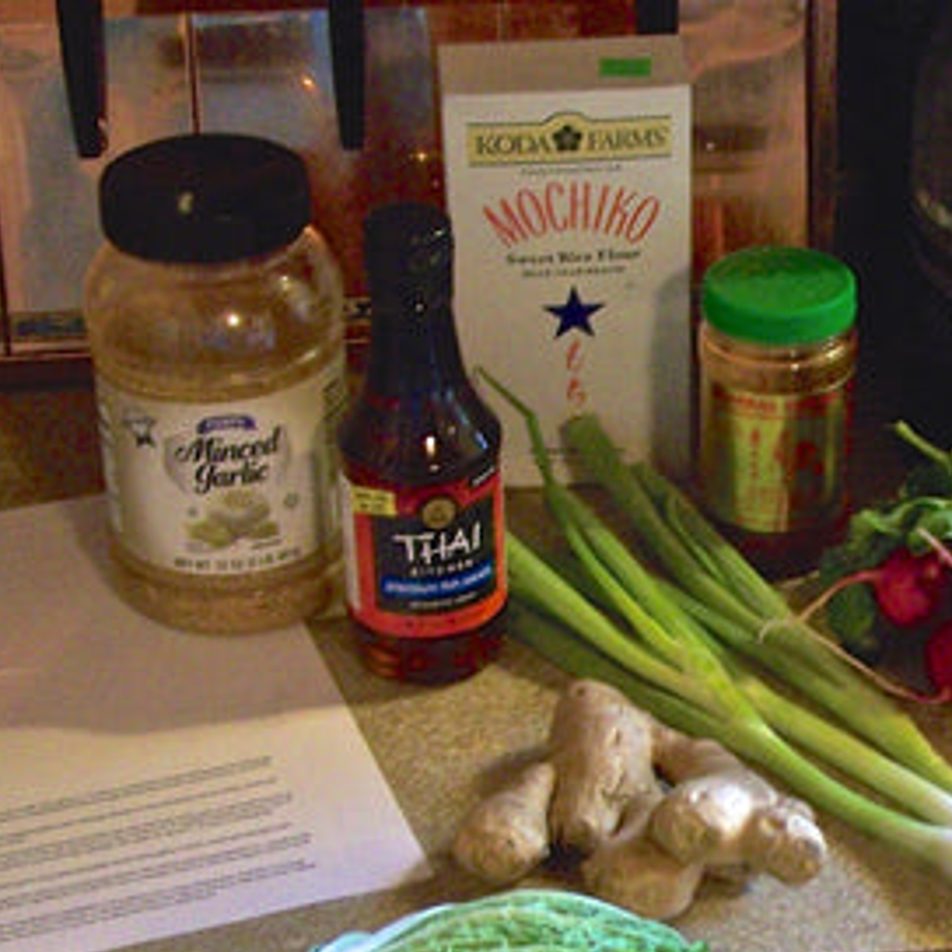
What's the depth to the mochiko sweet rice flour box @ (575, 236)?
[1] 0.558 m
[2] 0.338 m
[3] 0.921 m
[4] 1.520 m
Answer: 4
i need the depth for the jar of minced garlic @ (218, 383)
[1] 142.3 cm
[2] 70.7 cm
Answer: 1
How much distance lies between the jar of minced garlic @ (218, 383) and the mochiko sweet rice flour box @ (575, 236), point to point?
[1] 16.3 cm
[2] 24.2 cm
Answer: 1
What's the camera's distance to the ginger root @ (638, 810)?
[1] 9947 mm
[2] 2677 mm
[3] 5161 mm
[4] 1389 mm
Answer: 4
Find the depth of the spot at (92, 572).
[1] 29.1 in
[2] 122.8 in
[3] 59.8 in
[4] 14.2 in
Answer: 3
